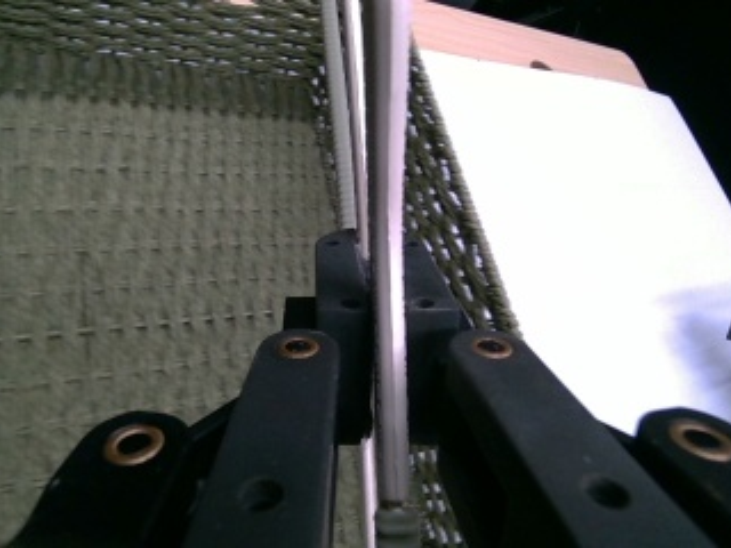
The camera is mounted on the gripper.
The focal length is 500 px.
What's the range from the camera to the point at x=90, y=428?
0.235m
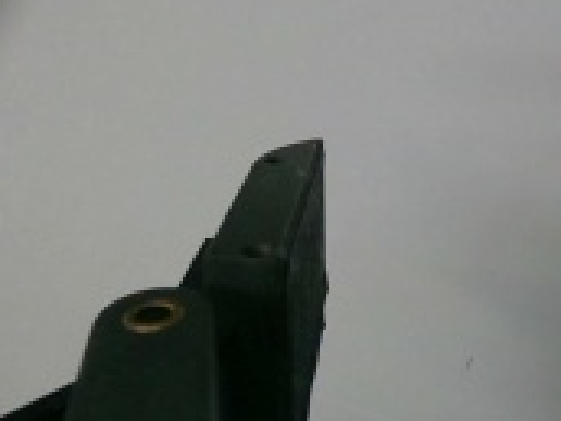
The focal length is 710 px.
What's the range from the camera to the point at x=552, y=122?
0.148m
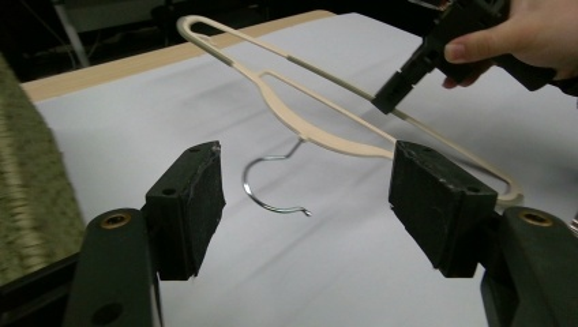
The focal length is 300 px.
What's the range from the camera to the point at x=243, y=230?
0.254m
